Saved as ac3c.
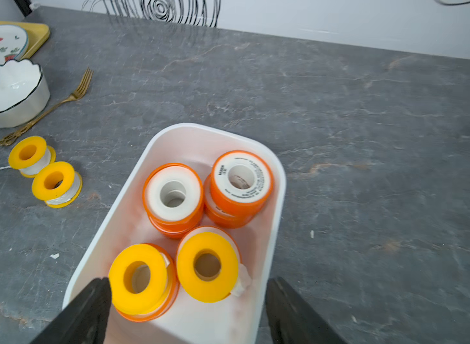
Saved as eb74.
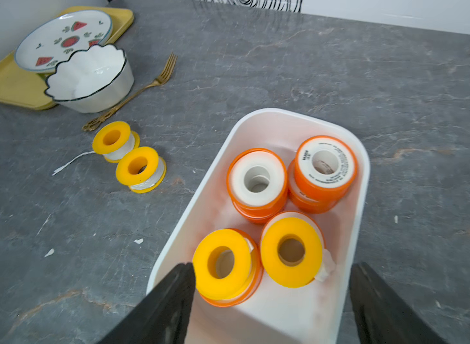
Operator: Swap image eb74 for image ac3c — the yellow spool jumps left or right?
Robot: Left
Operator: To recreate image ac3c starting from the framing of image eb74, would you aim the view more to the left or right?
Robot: Right
